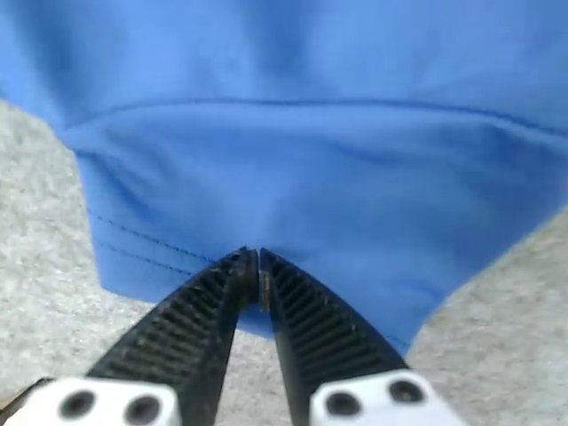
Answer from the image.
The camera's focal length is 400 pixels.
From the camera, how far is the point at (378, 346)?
4 inches.
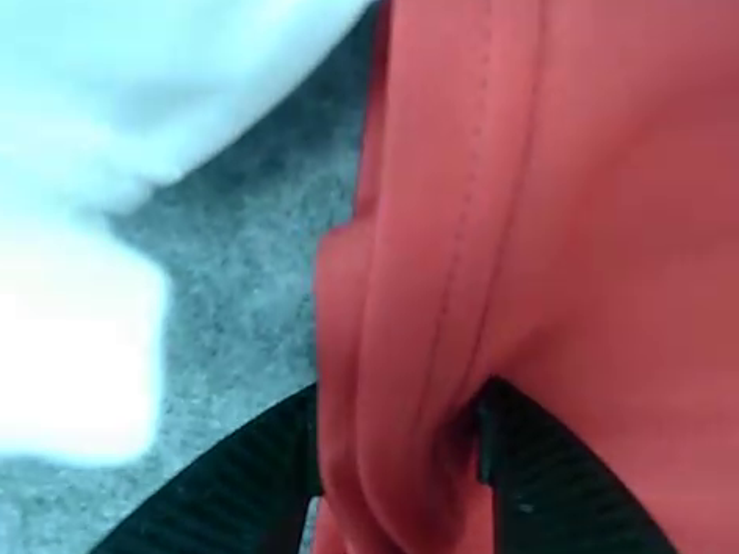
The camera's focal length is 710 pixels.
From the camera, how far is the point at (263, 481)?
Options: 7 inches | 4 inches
4 inches
